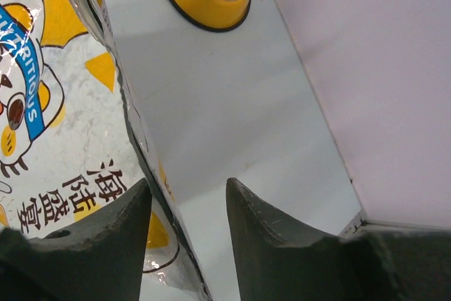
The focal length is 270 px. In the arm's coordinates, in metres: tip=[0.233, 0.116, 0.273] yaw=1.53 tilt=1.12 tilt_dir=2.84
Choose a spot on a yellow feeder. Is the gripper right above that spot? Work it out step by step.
Yellow feeder: pixel (217, 15)
Going straight down, the gripper lands at: (103, 192)
Gap right in the picture: about 0.182 m
Gap up in the picture: about 0.321 m
Picture right, in the arm's axes = (cos(yaw), sin(yaw)) = (cos(1.53), sin(1.53)) = (0.041, 0.999)
Picture up, in the arm's axes = (-sin(yaw), cos(yaw)) = (-0.999, 0.041)
Move = gap right * picture right + gap up * picture up = 0.182 * (0.041, 0.999) + 0.321 * (-0.999, 0.041) = (-0.313, 0.195) m
Target = tip + move = (0.233, 0.116) + (-0.313, 0.195) = (-0.080, 0.311) m
Length of the move = sqrt((-0.313)^2 + 0.195^2) = 0.369 m
Lined up (within 0.02 m)? 0.369 >= 0.02, so no
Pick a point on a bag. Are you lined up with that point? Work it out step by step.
Bag: pixel (56, 150)
Going straight down, the gripper lands at: (103, 192)
Gap right in the picture: about -0.066 m
Gap up in the picture: about 0.022 m
Picture right, in the arm's axes = (cos(yaw), sin(yaw)) = (cos(1.53), sin(1.53)) = (0.041, 0.999)
Picture up, in the arm's axes = (-sin(yaw), cos(yaw)) = (-0.999, 0.041)
Move = gap right * picture right + gap up * picture up = -0.066 * (0.041, 0.999) + 0.022 * (-0.999, 0.041) = (-0.025, -0.065) m
Target = tip + move = (0.233, 0.116) + (-0.025, -0.065) = (0.208, 0.051) m
Length of the move = sqrt((-0.025)^2 + (-0.065)^2) = 0.070 m
Lined up (within 0.02 m)? 0.070 >= 0.02, so no
